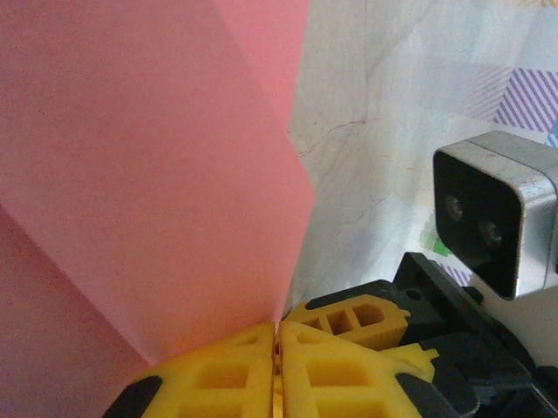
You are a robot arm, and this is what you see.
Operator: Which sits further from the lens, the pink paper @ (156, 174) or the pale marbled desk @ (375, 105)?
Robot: the pale marbled desk
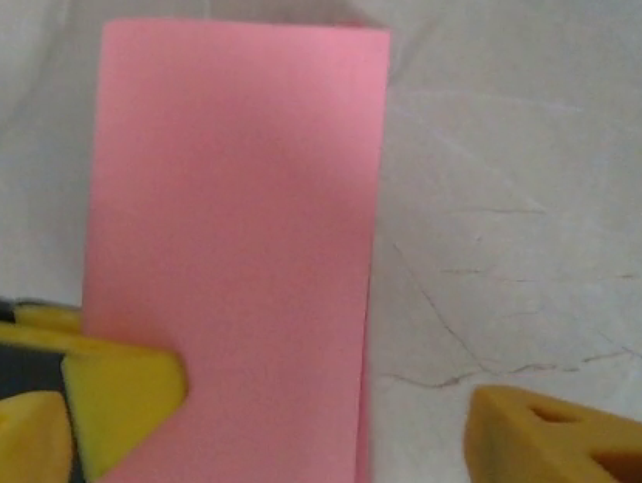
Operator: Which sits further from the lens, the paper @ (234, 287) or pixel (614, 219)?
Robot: the paper @ (234, 287)
